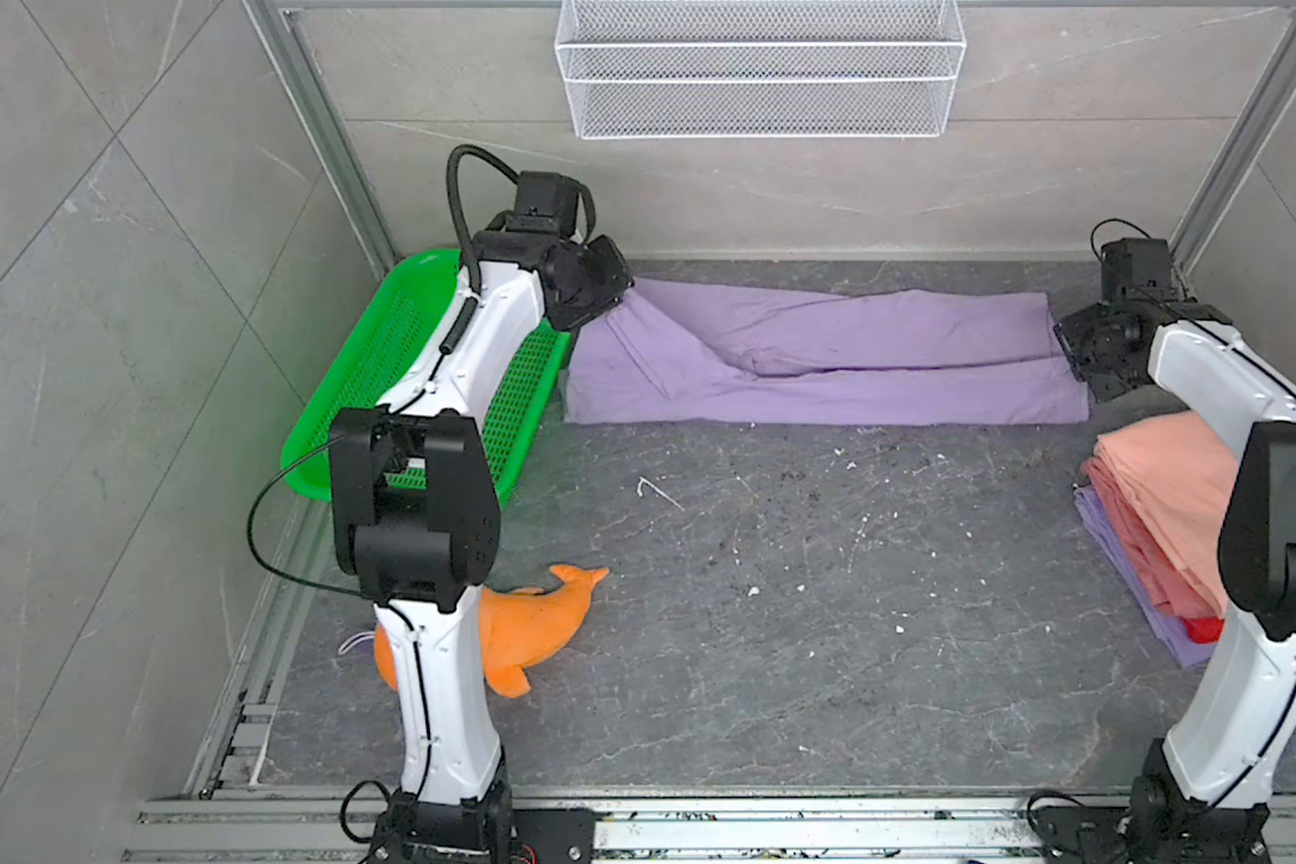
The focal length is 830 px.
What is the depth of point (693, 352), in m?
1.02
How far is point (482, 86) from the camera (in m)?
1.04
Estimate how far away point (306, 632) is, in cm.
88.8
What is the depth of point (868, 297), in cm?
116.2
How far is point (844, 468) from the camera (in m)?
1.01
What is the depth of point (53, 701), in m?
0.68
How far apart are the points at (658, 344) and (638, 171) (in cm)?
28.4
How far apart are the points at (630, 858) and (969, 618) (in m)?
0.41
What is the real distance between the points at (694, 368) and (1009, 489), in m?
0.41
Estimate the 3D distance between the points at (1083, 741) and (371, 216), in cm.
108.8
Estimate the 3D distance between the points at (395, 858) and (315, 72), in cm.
85.7
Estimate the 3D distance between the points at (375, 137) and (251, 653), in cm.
64.5
